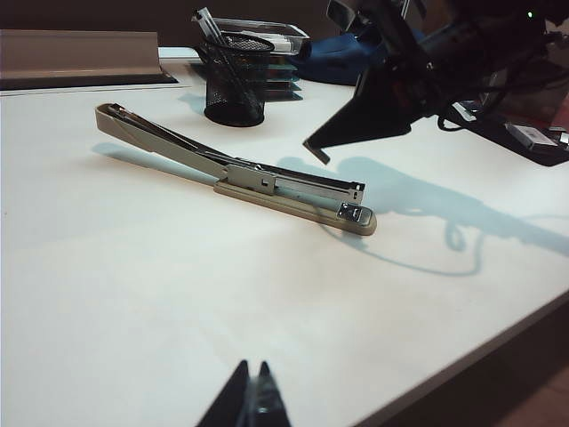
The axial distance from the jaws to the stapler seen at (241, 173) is 11.5 in.
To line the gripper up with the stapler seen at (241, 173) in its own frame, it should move 1.7 in left and 2.9 in down.
